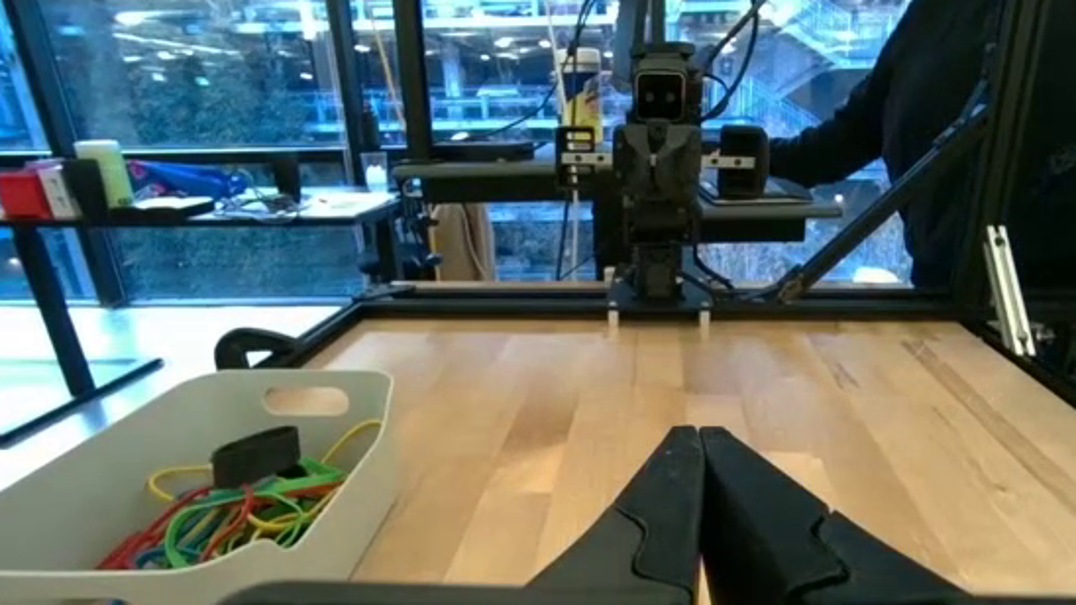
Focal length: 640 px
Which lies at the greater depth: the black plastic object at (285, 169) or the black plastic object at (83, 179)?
the black plastic object at (285, 169)
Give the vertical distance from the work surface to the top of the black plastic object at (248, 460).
68 mm
